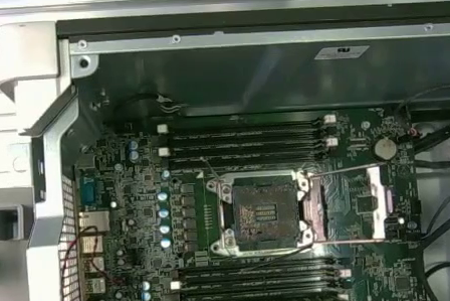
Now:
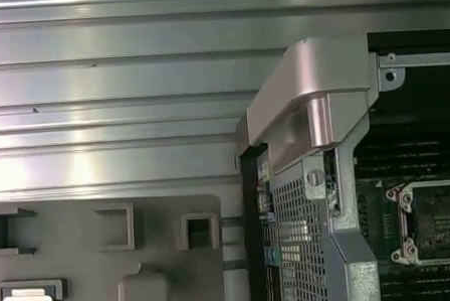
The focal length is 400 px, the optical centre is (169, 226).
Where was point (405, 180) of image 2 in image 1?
[227, 171]
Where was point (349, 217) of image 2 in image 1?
[53, 204]
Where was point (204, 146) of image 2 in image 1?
hidden
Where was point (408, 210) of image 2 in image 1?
[229, 201]
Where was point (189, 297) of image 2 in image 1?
[13, 287]
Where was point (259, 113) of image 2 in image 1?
hidden
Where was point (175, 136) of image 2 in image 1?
[5, 129]
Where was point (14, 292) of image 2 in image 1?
out of view
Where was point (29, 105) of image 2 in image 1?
out of view
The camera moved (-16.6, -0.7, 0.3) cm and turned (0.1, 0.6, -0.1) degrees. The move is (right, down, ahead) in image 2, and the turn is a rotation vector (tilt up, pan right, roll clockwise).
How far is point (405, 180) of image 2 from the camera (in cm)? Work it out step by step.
Match in image 1: (227, 171)
Lens distortion: small
Without the rotation = (227, 171) rotated by (-0.1, -0.6, 0.1) degrees = (223, 172)
Disparity in x = 223 − 405 = -182 px
Pixels from centre = 223 − 169 = 54 px
Depth = (focal length × move right − pixels from centre × move ahead) ÷ disparity = (400 × (-16.6) − 54 × 0.3) ÷ (-182) = (-6640 − 16.2) ÷ (-182) = -6656.2 ÷ (-182) = 36.6 cm
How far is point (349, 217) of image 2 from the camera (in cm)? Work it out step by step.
Match in image 1: (53, 204)
Lens distortion: small
Without the rotation = (53, 204) rotated by (-0.1, -0.6, 0.1) degrees = (48, 204)
Disparity in x = 48 − 349 = -301 px
Pixels from centre = 48 − 169 = -121 px
Depth = (focal length × move right − pixels from centre × move ahead) ÷ disparity = (400 × (-16.6) − (-121) × 0.3) ÷ (-301) = (-6640 − (-36.3)) ÷ (-301) = -6603.7 ÷ (-301) = 21.9 cm
